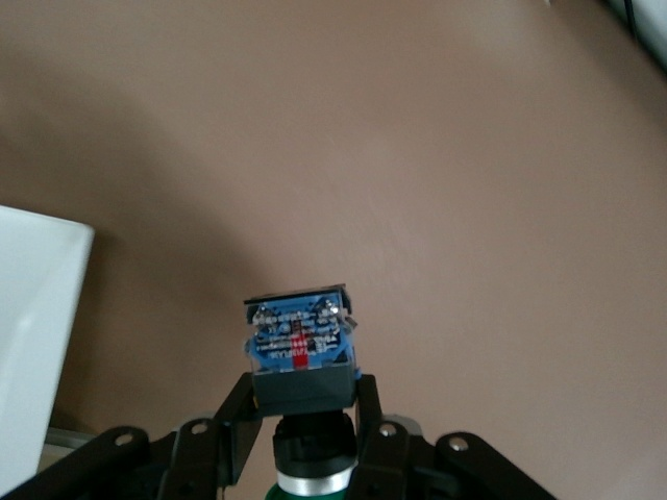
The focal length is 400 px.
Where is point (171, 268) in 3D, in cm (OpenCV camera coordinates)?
(-14.3, 1.4, 35.0)

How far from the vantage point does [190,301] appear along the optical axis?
35.3 cm

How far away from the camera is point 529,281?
38.2 cm

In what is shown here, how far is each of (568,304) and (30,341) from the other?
0.446 m

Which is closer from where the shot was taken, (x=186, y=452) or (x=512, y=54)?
(x=186, y=452)

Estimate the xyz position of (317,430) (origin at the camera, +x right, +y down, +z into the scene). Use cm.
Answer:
(-0.6, 5.9, 13.1)

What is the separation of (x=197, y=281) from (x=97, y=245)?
9.0 centimetres

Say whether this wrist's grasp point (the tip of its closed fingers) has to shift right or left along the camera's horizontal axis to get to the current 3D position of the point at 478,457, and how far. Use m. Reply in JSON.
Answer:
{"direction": "right", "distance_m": 0.047}

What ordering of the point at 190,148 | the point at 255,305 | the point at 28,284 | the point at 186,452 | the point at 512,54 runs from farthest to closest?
1. the point at 512,54
2. the point at 190,148
3. the point at 28,284
4. the point at 255,305
5. the point at 186,452

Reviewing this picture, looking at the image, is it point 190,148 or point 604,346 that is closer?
point 190,148

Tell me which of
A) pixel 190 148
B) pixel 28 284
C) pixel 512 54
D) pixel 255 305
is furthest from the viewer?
pixel 512 54

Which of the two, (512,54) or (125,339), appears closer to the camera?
(125,339)

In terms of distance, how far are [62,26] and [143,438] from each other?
371 mm

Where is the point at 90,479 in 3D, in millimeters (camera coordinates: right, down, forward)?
(-59, 55, 96)

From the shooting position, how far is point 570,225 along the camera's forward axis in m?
0.384

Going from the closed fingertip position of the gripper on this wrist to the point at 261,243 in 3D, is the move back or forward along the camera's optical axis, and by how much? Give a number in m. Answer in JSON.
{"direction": "forward", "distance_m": 0.193}

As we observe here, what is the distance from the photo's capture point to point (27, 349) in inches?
10.54

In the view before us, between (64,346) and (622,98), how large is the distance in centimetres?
51.8

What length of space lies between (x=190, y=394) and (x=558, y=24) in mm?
480

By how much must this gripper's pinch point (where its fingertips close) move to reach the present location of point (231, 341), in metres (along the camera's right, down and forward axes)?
(-0.082, 0.020, 0.193)

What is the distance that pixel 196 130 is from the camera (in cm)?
34.7

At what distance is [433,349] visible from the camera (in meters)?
0.375

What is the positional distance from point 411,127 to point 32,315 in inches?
12.90

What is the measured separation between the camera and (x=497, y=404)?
38.4 cm

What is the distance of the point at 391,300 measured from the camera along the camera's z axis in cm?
37.0

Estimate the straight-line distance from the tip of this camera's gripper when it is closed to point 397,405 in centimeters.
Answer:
23.6

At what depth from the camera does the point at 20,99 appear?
0.333 meters
